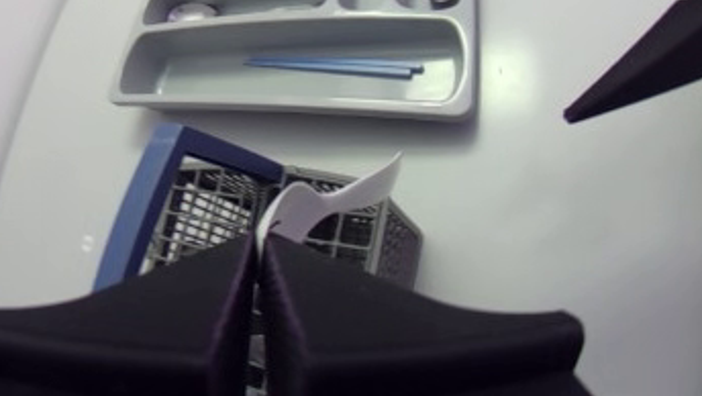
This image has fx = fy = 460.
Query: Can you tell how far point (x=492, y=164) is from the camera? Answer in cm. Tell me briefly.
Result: Point (x=492, y=164) has a depth from the camera of 34.4cm.
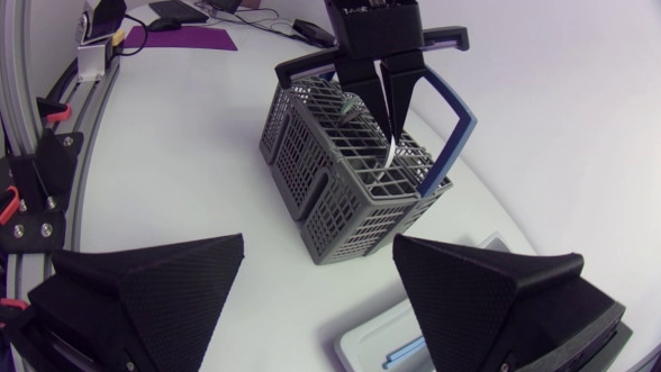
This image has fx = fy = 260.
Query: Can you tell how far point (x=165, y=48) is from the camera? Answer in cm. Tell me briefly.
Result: Point (x=165, y=48) has a depth from the camera of 49.5cm.
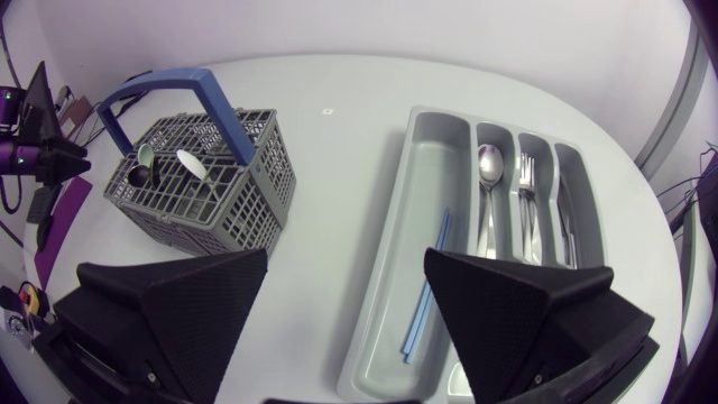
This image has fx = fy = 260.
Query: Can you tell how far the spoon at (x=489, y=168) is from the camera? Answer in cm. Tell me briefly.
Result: The spoon at (x=489, y=168) has a depth from the camera of 30.6cm.
